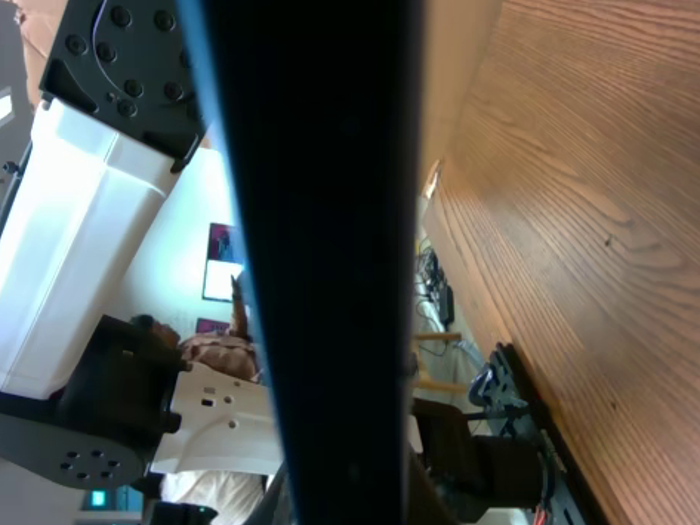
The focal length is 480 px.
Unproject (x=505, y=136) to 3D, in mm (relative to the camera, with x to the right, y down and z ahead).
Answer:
(215, -174, 653)

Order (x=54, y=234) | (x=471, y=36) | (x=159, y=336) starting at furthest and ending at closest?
(x=471, y=36) > (x=159, y=336) > (x=54, y=234)

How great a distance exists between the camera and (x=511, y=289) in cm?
58.2

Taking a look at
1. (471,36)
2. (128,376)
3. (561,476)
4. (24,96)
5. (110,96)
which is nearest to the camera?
(561,476)

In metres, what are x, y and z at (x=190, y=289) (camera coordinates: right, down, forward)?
(-1.090, 0.182, 3.324)

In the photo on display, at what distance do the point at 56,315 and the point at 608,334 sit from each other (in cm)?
41.5

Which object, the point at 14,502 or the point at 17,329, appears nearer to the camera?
the point at 17,329

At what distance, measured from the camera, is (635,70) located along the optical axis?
1.425ft

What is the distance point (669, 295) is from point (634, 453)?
12.9 cm

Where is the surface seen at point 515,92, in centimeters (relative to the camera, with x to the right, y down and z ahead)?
(22.7, -23.3, 64.5)

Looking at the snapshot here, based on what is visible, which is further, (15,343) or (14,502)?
(14,502)

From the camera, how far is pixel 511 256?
0.59 metres

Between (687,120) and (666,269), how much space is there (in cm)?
12.1

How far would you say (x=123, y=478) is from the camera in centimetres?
29.3

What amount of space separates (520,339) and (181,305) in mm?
3106

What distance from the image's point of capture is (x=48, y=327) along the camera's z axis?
24.2 cm

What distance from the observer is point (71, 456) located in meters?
0.28

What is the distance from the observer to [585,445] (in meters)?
0.42

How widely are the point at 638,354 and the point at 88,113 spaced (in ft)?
1.35

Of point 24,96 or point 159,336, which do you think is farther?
point 24,96

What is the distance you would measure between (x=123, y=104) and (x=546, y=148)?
1.630 ft

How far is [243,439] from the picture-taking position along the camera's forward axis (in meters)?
0.33

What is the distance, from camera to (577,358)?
1.473ft
